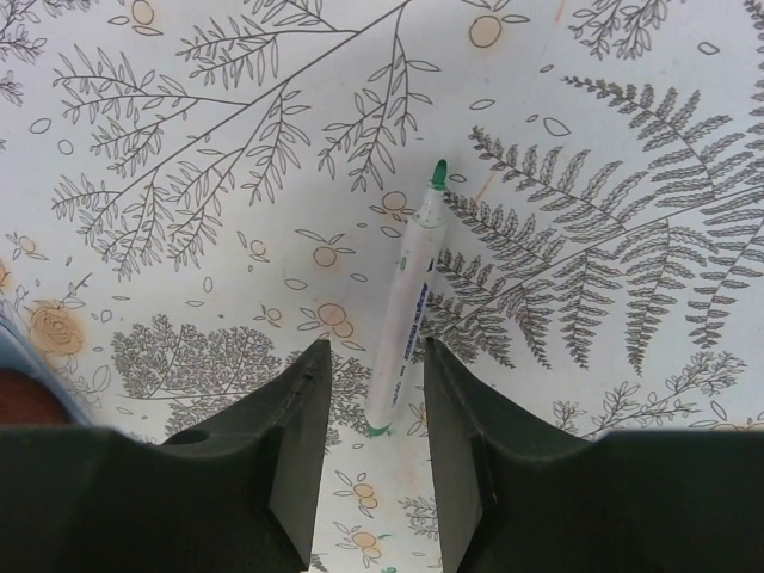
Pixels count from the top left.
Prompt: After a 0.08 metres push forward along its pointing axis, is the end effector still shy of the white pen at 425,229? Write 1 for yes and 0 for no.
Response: 0

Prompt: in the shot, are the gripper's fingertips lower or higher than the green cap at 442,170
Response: lower

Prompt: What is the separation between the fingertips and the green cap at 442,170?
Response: roughly 0.061 metres

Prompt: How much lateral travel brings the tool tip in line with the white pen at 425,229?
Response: right: 0.016 metres

